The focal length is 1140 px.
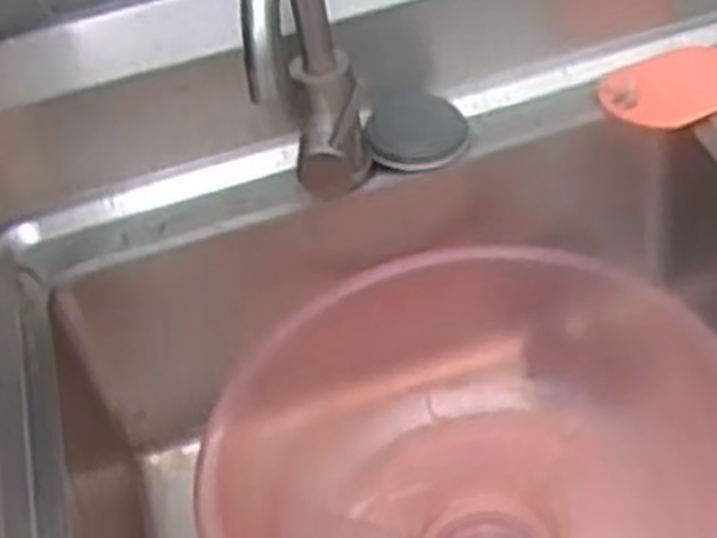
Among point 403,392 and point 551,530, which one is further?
point 403,392

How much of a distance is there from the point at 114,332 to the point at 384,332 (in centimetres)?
22.5

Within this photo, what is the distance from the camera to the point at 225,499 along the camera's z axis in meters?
0.794

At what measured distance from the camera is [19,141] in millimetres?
882

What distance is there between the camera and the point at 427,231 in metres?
0.931

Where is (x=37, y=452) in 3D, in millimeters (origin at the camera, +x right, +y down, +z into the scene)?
(-203, 116, 727)

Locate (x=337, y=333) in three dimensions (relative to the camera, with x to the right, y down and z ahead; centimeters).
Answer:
(-1.8, 5.5, 96.1)

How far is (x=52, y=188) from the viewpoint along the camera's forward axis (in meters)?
0.901

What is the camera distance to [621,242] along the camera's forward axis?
0.996 meters

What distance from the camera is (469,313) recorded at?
38.72 inches

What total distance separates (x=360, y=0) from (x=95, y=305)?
30.4 centimetres

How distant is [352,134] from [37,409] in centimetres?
28.6

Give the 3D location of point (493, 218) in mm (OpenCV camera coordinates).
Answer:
(113, -42, 947)

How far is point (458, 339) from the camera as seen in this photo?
987 mm

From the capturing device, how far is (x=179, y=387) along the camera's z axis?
973 mm

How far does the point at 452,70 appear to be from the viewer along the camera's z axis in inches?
37.58

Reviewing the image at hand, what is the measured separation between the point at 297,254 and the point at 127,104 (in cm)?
17.5

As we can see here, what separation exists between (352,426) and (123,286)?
22.7 centimetres

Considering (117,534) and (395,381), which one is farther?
(395,381)

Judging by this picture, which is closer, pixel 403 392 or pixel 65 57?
pixel 65 57

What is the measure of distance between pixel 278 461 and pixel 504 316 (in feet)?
0.759
